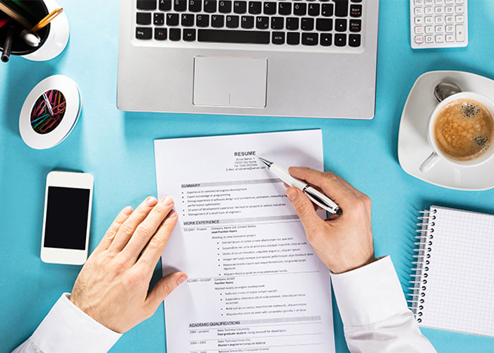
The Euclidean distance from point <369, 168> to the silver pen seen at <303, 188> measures 96 mm.
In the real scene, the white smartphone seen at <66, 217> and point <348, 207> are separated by 354 mm, point to point.
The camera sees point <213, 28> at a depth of 604 mm.
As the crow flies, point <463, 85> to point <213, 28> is 314 mm.
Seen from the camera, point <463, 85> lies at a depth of 619 mm.
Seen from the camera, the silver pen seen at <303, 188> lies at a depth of 614 mm.
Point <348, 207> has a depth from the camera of 610 mm.
